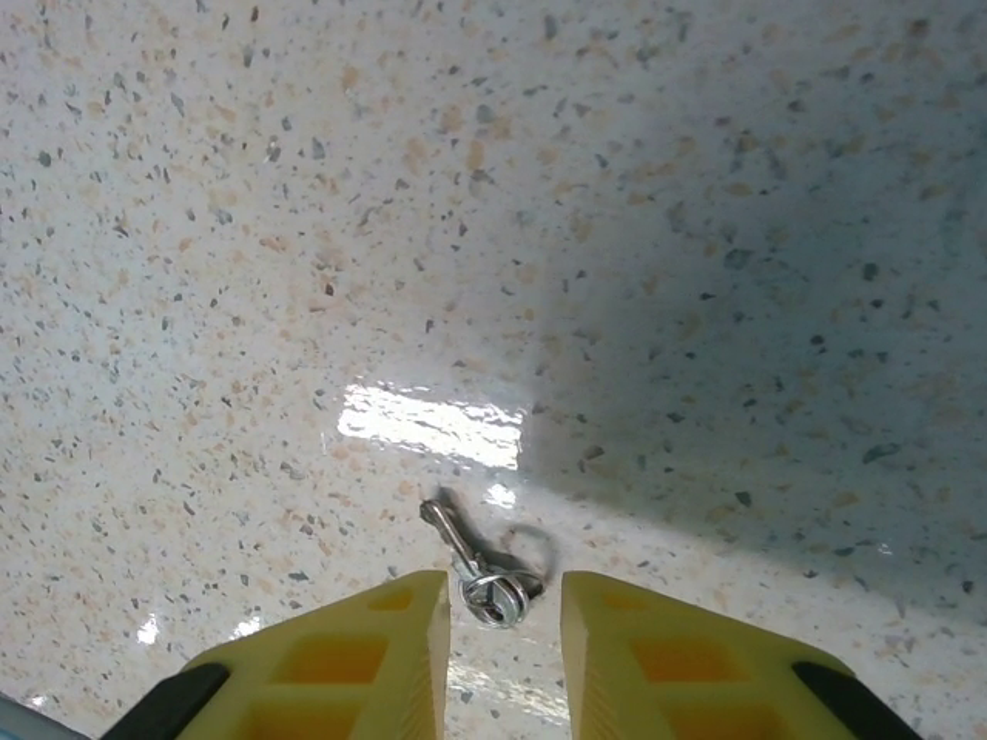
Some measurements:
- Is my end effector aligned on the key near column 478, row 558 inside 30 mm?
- Yep
